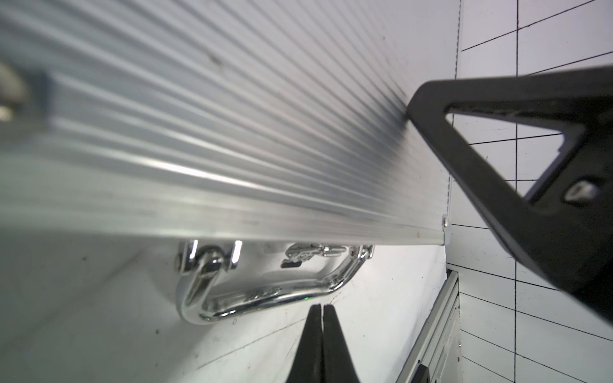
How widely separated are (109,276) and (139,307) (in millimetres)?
14

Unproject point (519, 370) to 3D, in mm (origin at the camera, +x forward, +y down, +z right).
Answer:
(375, 295, 365)

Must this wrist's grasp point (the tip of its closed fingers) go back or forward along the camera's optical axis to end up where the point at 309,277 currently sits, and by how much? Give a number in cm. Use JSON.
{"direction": "forward", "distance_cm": 4.0}

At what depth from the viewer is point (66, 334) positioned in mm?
62

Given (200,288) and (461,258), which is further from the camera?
(461,258)

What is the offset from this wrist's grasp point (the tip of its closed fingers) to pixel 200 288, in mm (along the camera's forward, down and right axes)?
(-18, -18, -40)

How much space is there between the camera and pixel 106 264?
68 mm

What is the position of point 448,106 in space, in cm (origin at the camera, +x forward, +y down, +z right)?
(8.8, -3.3, 5.6)

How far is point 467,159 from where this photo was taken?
80 mm

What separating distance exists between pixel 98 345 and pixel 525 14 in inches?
20.45

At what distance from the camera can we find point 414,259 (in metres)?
0.28

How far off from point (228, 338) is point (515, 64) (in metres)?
0.48

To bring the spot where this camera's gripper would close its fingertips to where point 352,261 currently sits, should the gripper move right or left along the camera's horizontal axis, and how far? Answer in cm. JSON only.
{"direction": "right", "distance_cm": 3.0}

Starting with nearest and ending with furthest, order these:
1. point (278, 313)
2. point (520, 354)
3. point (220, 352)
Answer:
point (220, 352) < point (278, 313) < point (520, 354)

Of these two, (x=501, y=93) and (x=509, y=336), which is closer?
(x=501, y=93)

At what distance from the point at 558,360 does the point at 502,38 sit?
47.7cm

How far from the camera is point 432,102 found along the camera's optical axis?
9.0cm

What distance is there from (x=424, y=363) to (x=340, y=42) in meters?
0.38

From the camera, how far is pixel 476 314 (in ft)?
1.35

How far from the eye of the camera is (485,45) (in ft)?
1.11

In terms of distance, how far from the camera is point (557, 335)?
1.088 feet

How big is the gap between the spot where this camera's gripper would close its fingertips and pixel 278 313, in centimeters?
3.3

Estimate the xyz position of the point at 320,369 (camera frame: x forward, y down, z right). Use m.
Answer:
(0.063, 0.049, 0.002)

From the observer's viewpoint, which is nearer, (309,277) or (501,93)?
(501,93)

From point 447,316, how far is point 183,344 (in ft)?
1.42

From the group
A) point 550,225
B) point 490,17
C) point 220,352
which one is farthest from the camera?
point 490,17

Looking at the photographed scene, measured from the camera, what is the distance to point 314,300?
14.1 cm
